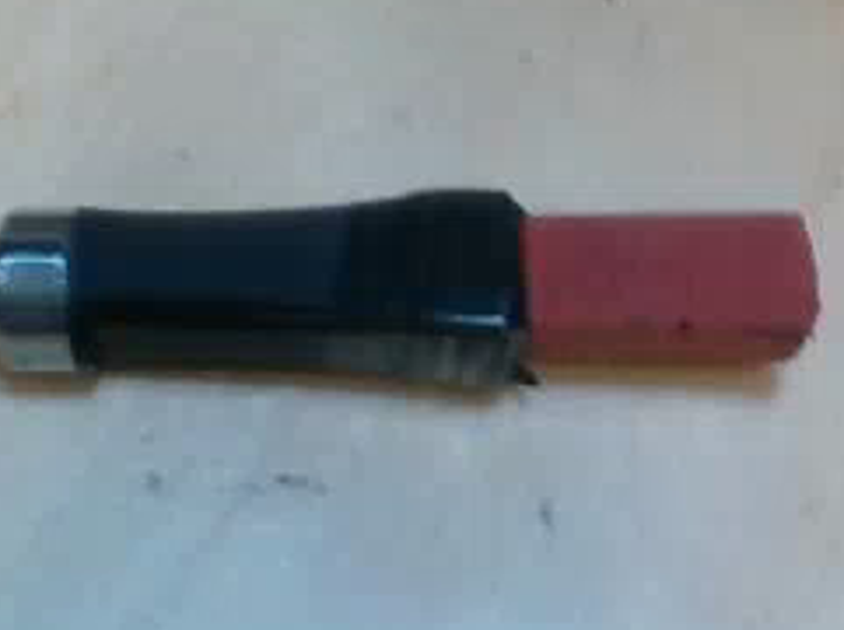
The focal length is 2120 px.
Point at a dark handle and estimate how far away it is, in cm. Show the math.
Pixel: (404, 288)
Edge pixels: (71, 288), (523, 288)
Span in the image = 523 - 71 = 452 px
Actual span: about 7.0 cm
Distance = focal length * actual span / span in the image = 2120 * 7.0 / 452 = 32.8 cm
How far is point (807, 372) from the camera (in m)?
0.354
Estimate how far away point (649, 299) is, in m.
0.330
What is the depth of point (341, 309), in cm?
32.7
